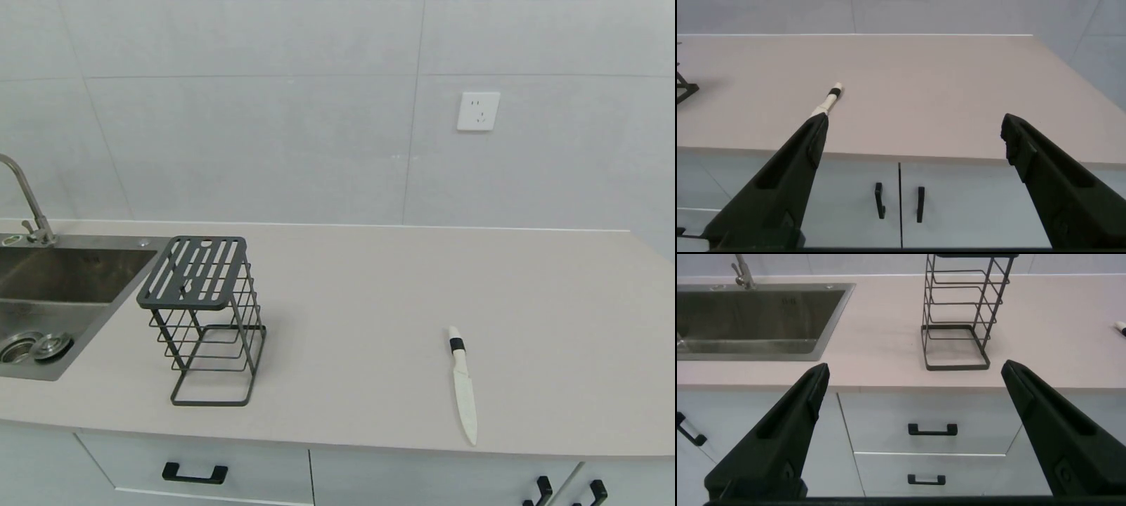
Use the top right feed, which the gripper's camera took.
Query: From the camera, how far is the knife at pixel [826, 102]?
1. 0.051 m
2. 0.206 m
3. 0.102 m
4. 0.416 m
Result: 4. 0.416 m
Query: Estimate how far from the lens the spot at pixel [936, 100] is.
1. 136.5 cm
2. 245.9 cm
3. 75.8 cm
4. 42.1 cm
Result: 4. 42.1 cm
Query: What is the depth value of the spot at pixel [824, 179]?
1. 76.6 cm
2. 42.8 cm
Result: 2. 42.8 cm
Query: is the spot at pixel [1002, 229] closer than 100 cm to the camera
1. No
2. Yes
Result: 2. Yes
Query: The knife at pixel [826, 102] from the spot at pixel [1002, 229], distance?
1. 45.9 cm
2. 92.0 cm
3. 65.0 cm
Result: 1. 45.9 cm
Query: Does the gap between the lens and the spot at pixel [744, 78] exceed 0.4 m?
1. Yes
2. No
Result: 1. Yes
